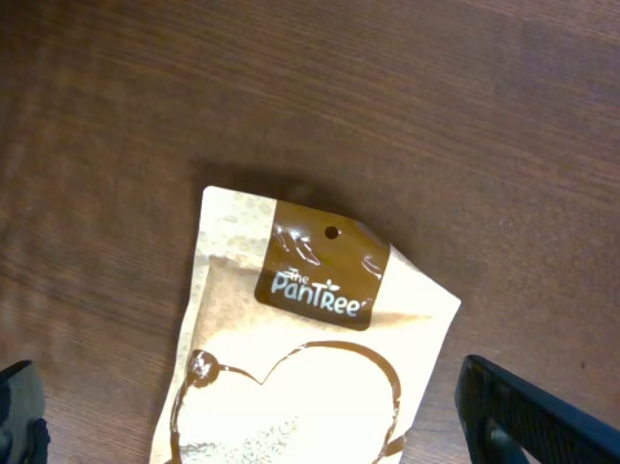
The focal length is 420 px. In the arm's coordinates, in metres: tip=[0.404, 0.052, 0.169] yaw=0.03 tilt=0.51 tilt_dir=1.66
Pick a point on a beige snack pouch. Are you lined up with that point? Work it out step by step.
Beige snack pouch: pixel (316, 323)
Going straight down, the gripper lands at: (259, 303)
Error right in the picture ≈ 0.034 m
Error up in the picture ≈ -0.011 m
Picture right, in the arm's axes = (cos(yaw), sin(yaw)) = (cos(0.03), sin(0.03)) = (1.000, 0.030)
Picture up, in the arm's axes = (-sin(yaw), cos(yaw)) = (-0.030, 1.000)
Move = error right × picture right + error up × picture up = 0.034 × (1.000, 0.030) + (-0.011) × (-0.030, 1.000) = (0.034, -0.010) m
New position = tip + move = (0.404, 0.052) + (0.034, -0.010) = (0.438, 0.042) m
Distance to move = √(0.034² + (-0.010)²) = 0.035 m
Lined up (within 0.02 m)? 0.035 ≥ 0.02, so no
